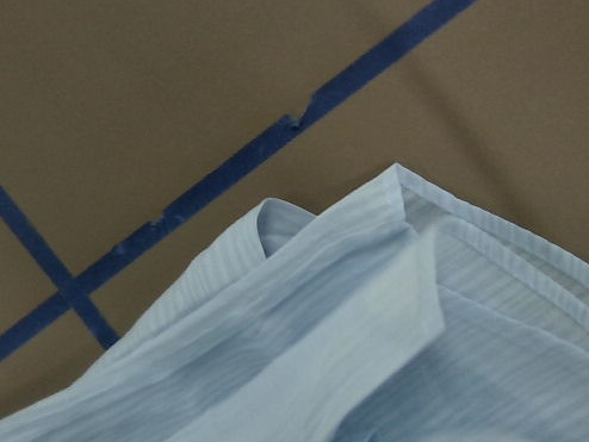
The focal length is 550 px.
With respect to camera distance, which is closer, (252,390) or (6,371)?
(252,390)

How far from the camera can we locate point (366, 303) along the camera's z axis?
0.22 meters

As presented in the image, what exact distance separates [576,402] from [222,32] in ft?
0.65

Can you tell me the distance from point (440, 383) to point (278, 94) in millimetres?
129

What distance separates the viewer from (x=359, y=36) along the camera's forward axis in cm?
21.0

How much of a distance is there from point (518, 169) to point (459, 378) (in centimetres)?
8.3

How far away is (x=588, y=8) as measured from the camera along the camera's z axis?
201 millimetres

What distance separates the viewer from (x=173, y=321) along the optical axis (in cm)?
22.7

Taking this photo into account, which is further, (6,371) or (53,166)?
(6,371)

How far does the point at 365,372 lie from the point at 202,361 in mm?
68

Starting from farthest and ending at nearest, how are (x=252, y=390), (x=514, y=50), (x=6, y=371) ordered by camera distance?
(x=6, y=371)
(x=252, y=390)
(x=514, y=50)

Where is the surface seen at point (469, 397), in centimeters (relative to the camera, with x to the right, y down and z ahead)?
(6.7, 6.8, 21.9)

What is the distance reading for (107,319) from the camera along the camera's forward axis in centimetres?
24.2

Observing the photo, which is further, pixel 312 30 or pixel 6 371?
pixel 6 371

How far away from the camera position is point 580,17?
0.662 feet

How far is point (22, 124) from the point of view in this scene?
22.9 cm

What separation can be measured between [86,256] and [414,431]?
0.15 metres

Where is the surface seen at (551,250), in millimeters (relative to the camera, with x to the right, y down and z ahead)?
(97, 11, 214)

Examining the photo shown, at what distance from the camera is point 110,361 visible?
0.767 feet

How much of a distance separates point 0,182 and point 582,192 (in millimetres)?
238

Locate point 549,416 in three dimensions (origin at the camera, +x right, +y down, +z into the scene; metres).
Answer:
(0.097, 0.075, 0.218)

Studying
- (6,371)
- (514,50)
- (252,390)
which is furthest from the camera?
(6,371)

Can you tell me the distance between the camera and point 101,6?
21.7cm
